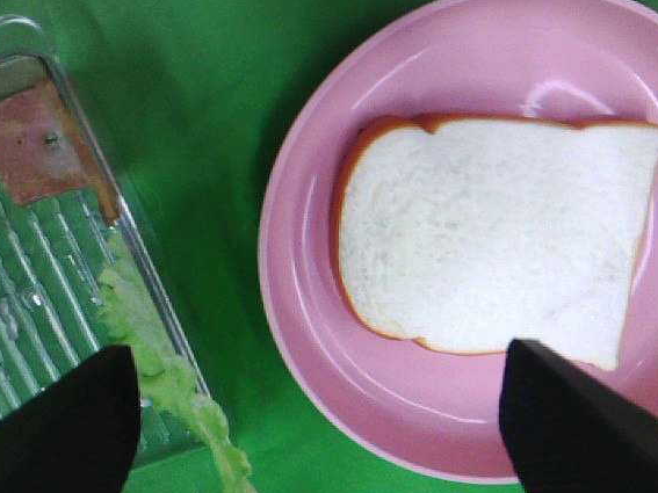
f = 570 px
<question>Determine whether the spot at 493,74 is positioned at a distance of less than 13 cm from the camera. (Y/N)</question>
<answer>N</answer>
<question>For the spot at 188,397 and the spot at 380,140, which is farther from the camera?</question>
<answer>spot at 380,140</answer>
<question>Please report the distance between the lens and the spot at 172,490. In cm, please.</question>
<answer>27.8</answer>
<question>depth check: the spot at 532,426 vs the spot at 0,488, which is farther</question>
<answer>spot at 532,426</answer>
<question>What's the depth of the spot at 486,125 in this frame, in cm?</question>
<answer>22.5</answer>
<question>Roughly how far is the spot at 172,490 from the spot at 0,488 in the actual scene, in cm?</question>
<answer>22.7</answer>
